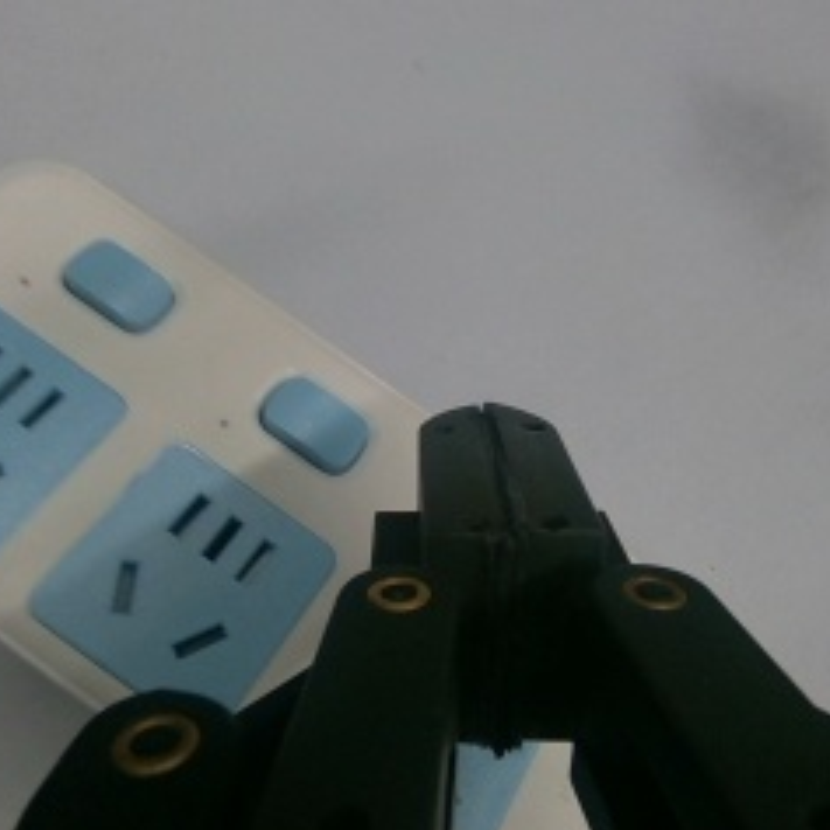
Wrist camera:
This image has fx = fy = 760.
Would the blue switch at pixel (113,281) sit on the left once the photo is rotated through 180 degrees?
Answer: No
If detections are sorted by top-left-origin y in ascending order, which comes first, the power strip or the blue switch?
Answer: The blue switch
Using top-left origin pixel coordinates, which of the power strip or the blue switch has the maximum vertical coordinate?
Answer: The power strip
